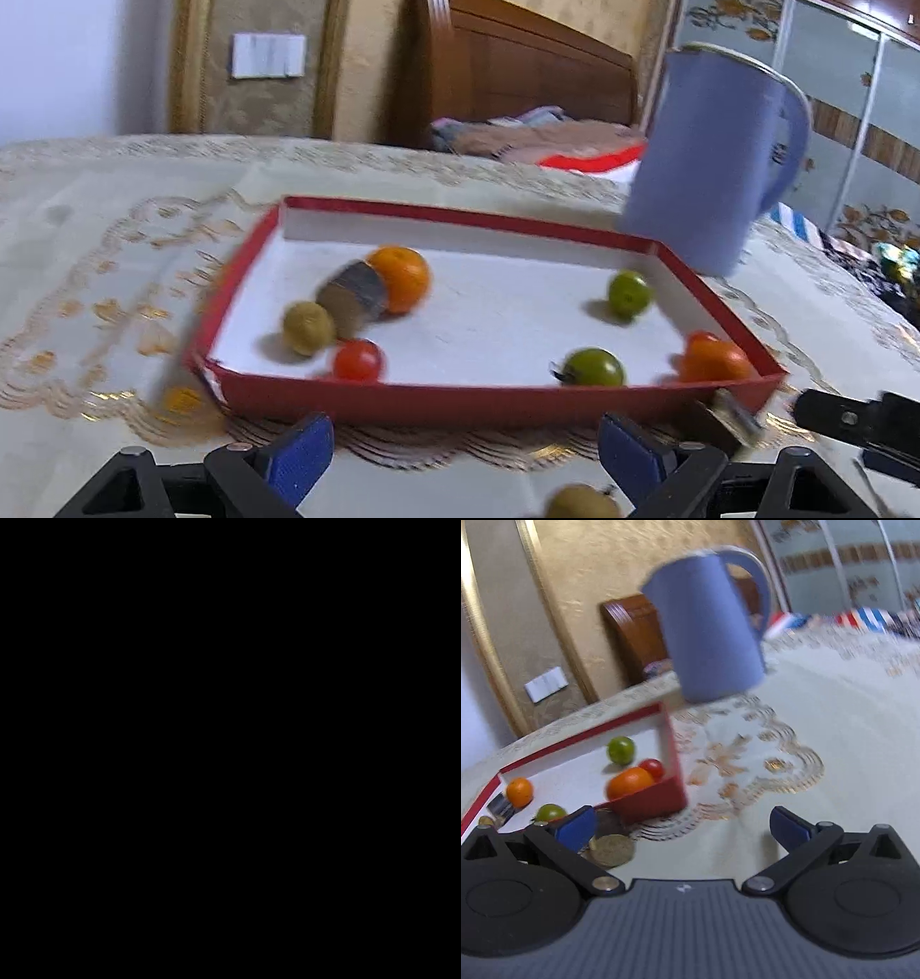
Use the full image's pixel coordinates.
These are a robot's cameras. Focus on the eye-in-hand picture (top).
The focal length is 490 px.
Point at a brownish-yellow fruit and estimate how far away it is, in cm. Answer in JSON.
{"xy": [307, 329], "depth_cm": 23.0}
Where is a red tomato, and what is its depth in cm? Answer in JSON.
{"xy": [357, 357], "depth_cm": 21.4}
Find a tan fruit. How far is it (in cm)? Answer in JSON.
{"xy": [582, 514], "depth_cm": 16.4}
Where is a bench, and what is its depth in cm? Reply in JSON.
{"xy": [67, 234], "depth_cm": 29.2}
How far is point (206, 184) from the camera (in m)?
0.420
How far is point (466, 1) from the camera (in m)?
1.187
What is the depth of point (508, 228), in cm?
37.4
